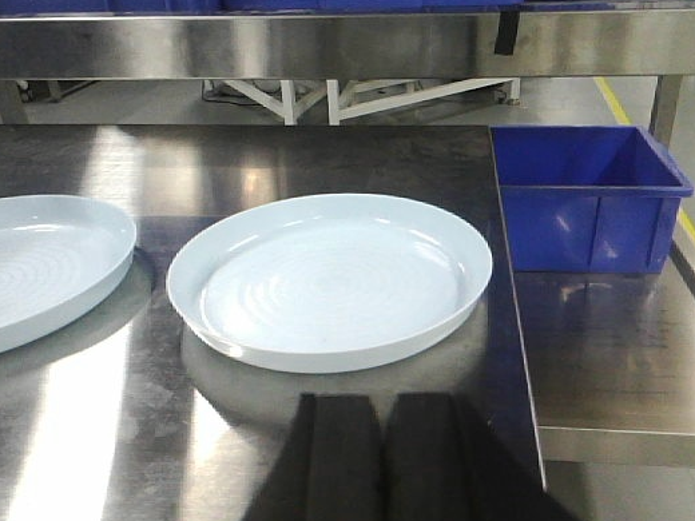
- Distance of the plates located at [333, 277] from the lens (meters)? Answer in JSON.
- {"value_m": 0.406}
- What distance is the silver-grey table located at [74, 445] from the camera at (meters)? Answer in JSON.
- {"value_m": 0.293}
- Which is farther from the spot the photo was taken from, the spot at pixel [80, 424] or the spot at pixel [612, 309]? Answer in JSON.
- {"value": "spot at pixel [612, 309]"}
- Can you tell me whether the bin located at [587, 209] or the spot at pixel [469, 259] is closer to the camera? Answer in JSON.
- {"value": "spot at pixel [469, 259]"}
- Depth estimate for the spot at pixel [203, 36], please. Report lengths in meters. Answer in JSON.
- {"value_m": 0.654}
- Please report the distance between the lens and the spot at pixel [82, 294]. Report lengths in meters. Answer in JSON.
- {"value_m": 0.375}
